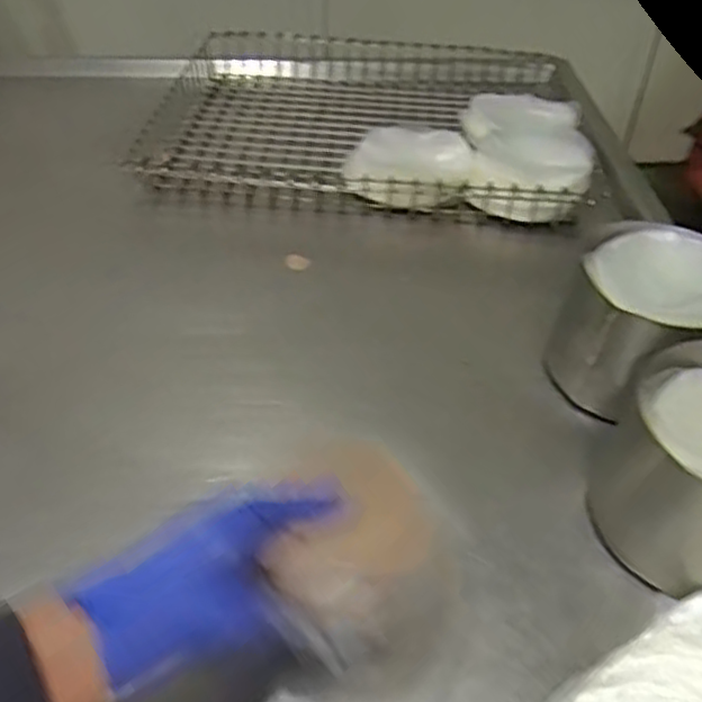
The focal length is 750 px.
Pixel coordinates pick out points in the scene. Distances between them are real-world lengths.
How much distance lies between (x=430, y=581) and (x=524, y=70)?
2.862ft

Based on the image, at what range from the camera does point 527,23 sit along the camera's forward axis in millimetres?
2205

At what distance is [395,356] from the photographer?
644mm

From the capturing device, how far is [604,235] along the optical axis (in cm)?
62.8

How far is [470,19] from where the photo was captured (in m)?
2.216

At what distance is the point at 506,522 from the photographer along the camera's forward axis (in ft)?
1.696

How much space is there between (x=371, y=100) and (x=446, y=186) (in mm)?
353

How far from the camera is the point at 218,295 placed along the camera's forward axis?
0.687m

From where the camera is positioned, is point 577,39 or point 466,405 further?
point 577,39

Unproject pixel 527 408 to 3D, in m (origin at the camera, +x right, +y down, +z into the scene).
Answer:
(0.145, 0.048, 0.615)

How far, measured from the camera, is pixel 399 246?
78.0 centimetres

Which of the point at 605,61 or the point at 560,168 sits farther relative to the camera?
the point at 605,61

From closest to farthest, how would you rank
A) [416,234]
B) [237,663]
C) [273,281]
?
[237,663] < [273,281] < [416,234]

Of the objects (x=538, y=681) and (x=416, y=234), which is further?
(x=416, y=234)

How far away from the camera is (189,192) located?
83.9 cm

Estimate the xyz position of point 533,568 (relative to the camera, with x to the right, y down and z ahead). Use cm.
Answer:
(12.1, 14.4, 49.4)

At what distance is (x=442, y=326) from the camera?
68.9cm

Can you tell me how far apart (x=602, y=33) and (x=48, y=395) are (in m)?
2.057

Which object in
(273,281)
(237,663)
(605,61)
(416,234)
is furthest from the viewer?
(605,61)

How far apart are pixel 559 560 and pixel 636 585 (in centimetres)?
5.0

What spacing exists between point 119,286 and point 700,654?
55.1 cm

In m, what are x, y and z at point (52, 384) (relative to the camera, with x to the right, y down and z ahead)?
(-0.248, 0.028, 0.620)

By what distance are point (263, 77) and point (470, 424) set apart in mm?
734
